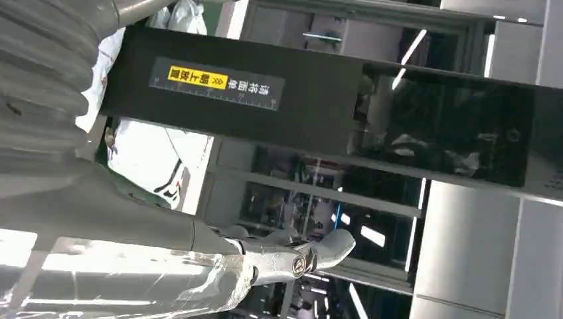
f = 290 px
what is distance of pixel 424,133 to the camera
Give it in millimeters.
~341 mm
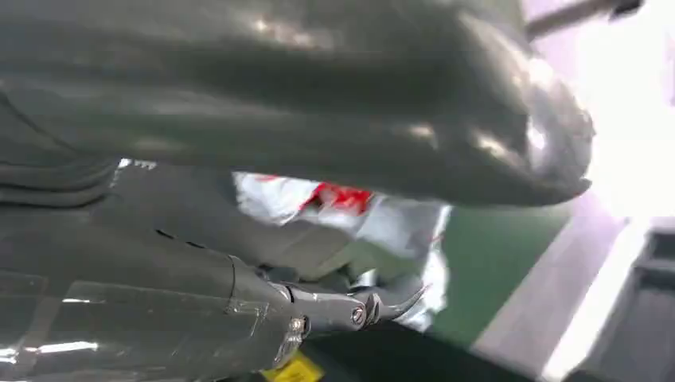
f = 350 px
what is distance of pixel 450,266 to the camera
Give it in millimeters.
~574 mm
